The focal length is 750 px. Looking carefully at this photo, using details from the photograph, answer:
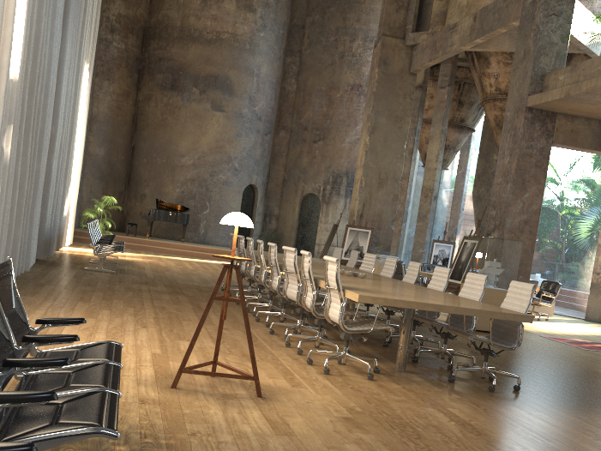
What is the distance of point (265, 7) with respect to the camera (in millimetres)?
26120

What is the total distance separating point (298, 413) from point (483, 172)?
55.8ft

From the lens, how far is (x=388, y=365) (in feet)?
24.6

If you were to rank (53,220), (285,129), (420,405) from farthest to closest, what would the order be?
(285,129), (53,220), (420,405)

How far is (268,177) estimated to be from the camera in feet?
91.0

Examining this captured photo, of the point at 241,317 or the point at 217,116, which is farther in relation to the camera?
the point at 217,116

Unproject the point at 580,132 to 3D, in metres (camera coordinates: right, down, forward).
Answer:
(4.88, -1.60, 13.51)

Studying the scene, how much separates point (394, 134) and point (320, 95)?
7.55m

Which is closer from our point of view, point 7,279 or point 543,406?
point 7,279

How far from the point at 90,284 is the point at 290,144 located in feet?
57.2

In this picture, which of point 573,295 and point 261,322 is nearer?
point 261,322

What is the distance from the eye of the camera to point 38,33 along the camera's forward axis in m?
9.63

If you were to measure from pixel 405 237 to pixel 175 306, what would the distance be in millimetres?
19343

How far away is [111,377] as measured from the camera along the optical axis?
3.44 metres

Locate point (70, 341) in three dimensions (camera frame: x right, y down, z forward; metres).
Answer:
(-1.15, 0.58, 3.70)

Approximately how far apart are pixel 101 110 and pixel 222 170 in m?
4.41

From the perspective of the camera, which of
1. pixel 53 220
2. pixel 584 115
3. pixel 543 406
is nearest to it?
pixel 543 406

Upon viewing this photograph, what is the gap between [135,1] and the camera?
25810 mm

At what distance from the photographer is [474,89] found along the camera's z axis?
71.6 ft

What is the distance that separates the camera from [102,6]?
24.3m

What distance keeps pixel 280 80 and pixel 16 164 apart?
19.2m

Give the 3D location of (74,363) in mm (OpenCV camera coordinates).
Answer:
(-1161, 705, 3784)

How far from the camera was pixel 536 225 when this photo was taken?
1338 cm
